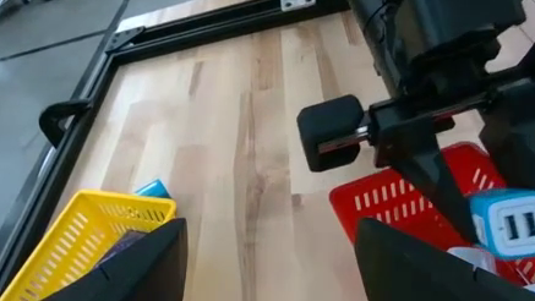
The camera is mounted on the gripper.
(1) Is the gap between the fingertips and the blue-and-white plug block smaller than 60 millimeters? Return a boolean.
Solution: False
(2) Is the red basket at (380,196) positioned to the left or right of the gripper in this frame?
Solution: Right
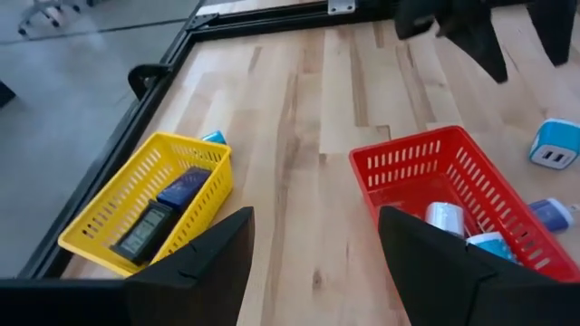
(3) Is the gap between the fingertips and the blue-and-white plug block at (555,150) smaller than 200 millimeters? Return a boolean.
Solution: False
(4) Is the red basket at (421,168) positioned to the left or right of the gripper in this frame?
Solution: Right
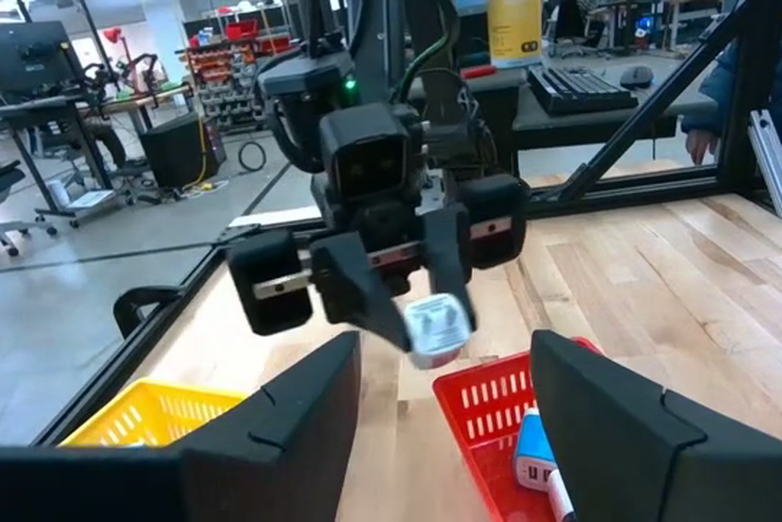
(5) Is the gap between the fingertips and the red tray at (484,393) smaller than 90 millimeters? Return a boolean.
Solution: False
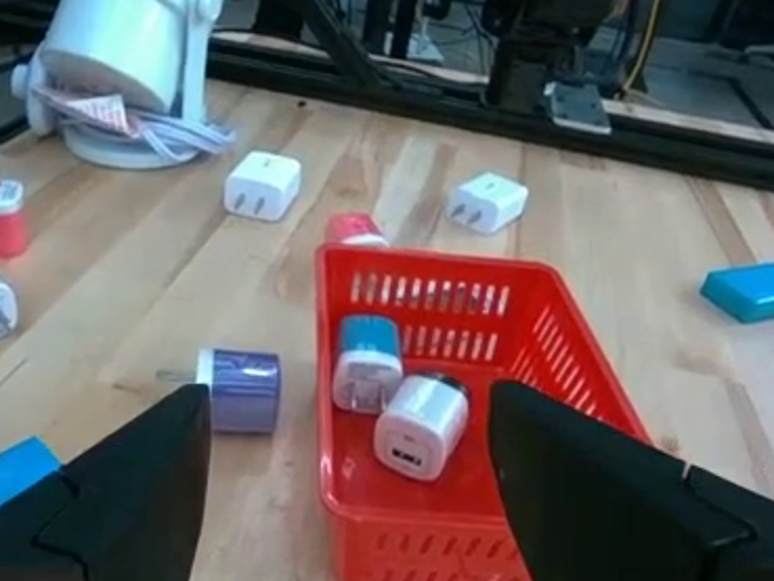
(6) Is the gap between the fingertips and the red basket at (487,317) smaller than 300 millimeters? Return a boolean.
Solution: True
